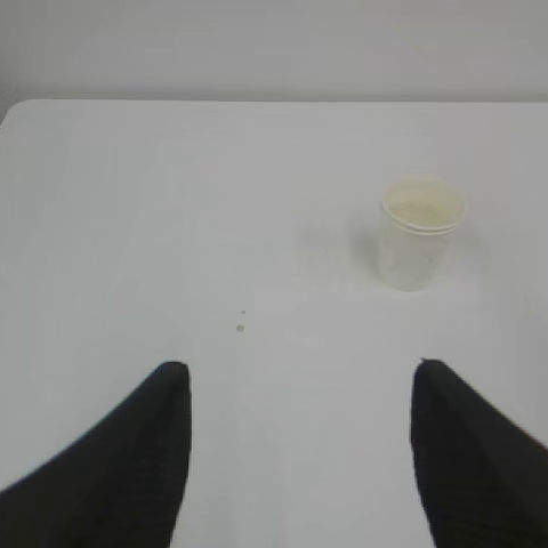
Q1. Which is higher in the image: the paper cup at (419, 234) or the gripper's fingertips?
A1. The paper cup at (419, 234)

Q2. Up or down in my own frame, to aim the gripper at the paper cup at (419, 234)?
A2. Down

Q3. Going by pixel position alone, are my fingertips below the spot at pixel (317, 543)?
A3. Nope

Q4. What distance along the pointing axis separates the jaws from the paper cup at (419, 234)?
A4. 0.338 metres

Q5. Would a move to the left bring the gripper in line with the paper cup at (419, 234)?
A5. Nope

